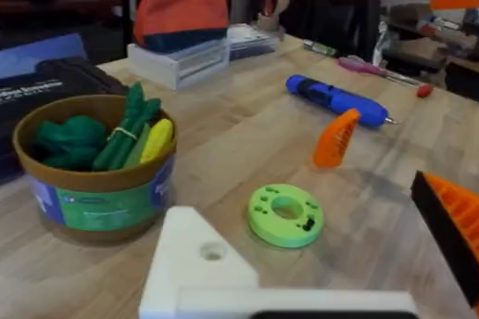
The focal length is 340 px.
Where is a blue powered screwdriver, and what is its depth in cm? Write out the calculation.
Location: (335, 97)
Opposite edges: (288, 78), (391, 123)
Apparent size = sqrt((391 - 288)^2 + (123 - 78)^2) = 112 px
Physical size ≈ 22.0 cm
Distance = focal length * physical size / apparent size = 340 * 22.0 / 112 = 66.8 cm
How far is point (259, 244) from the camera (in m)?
0.364
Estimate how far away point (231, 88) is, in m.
0.662
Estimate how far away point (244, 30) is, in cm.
86.7
